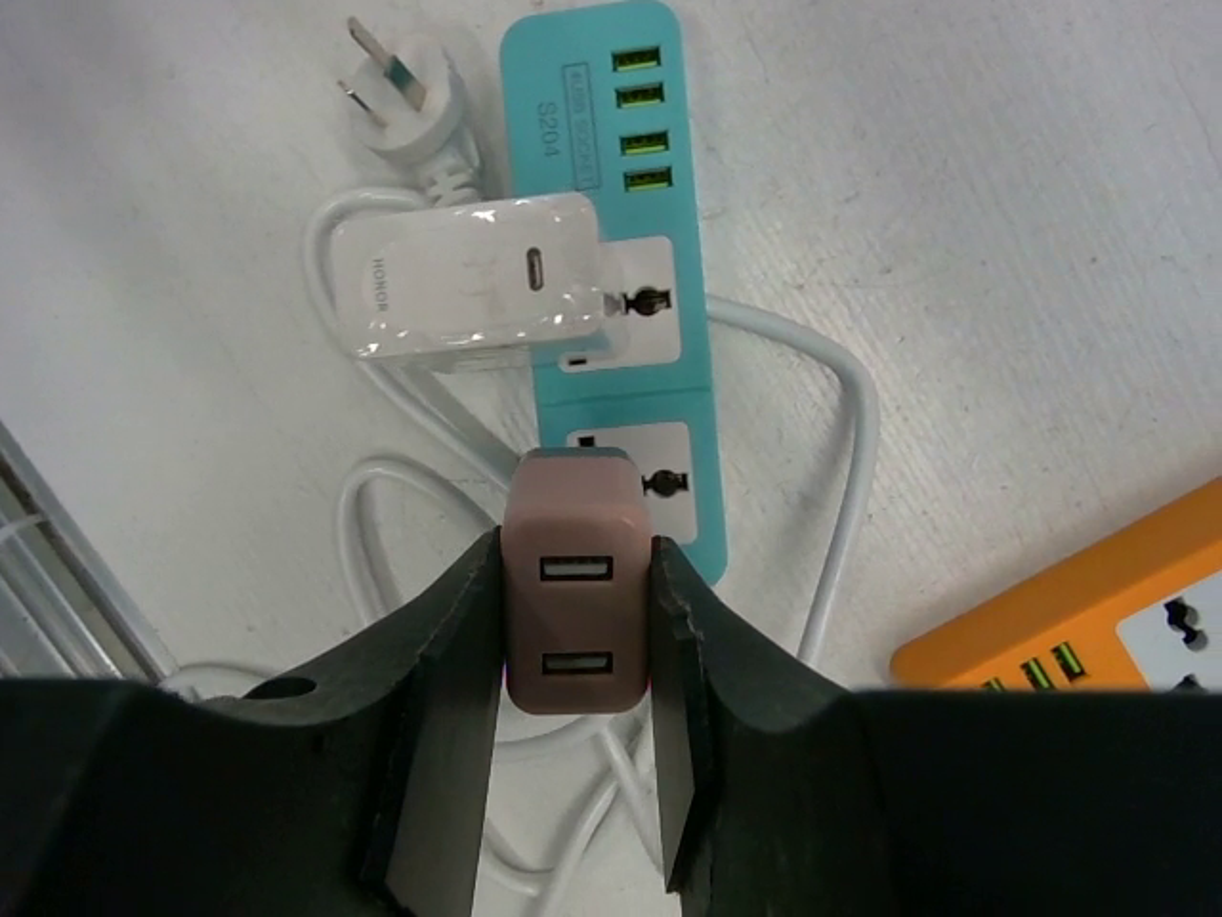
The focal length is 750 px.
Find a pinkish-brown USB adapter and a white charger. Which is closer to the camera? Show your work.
Pinkish-brown USB adapter: at (575, 533), depth ≈ 12.6 cm
White charger: at (499, 281), depth ≈ 14.8 cm
Depths: 12.6 < 14.8
Closer to the camera: pinkish-brown USB adapter
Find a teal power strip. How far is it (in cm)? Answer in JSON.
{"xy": [596, 90], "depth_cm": 19.5}
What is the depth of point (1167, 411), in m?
0.225
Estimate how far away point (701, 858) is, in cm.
6.7
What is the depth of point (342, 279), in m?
0.151
